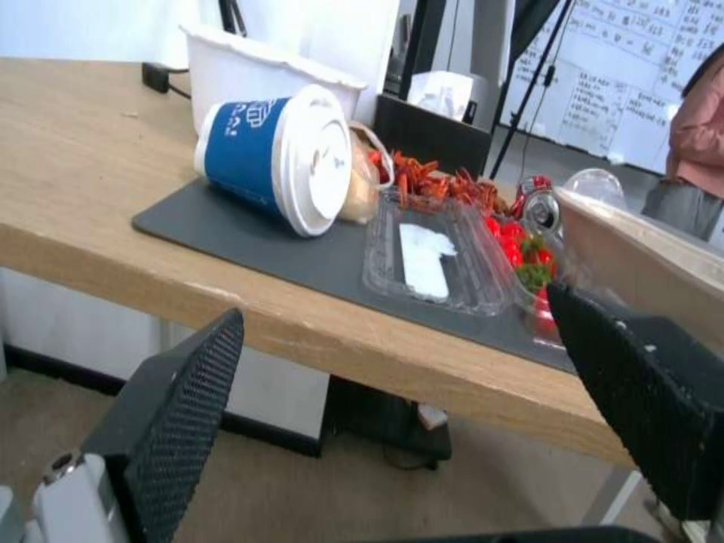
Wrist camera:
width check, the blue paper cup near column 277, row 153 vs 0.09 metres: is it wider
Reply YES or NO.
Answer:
YES
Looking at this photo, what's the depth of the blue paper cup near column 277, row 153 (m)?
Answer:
roughly 0.249 metres
